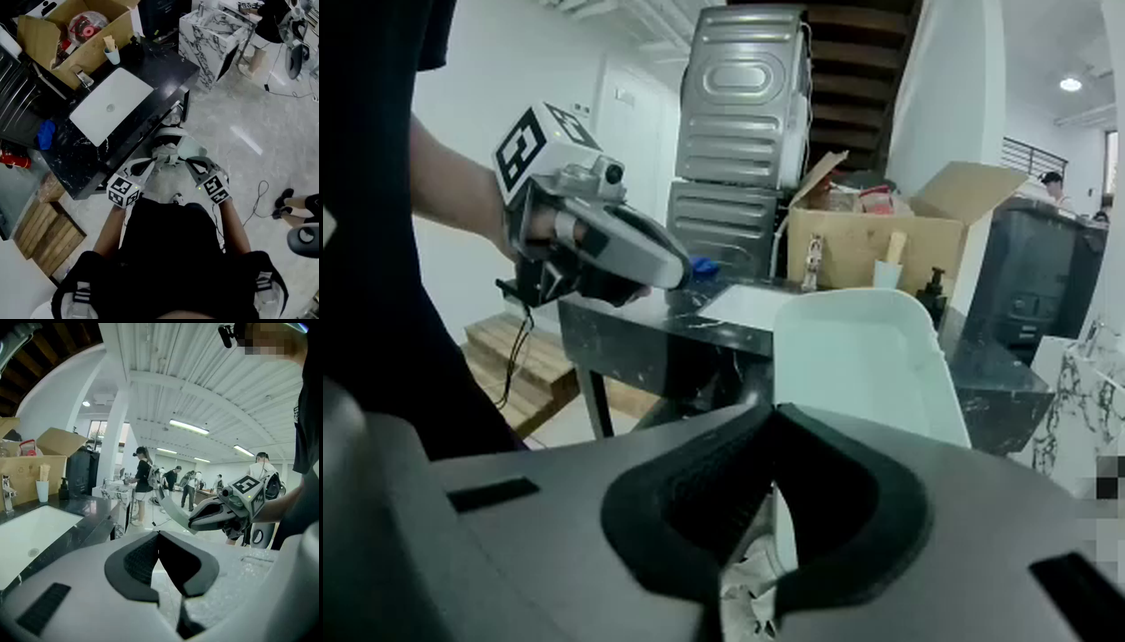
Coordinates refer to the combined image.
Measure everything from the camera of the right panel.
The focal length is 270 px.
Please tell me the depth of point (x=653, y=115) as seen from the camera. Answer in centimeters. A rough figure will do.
Point (x=653, y=115) sits about 254 cm away.

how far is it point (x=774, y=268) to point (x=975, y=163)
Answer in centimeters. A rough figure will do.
Looks like 94 cm.

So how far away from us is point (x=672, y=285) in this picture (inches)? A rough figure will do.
Depth: 8 in.

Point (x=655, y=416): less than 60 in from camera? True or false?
true

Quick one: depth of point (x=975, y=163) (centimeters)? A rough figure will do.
Point (x=975, y=163) sits about 63 cm away.

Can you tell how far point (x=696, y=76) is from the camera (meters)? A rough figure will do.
Point (x=696, y=76) sits about 0.88 m away.

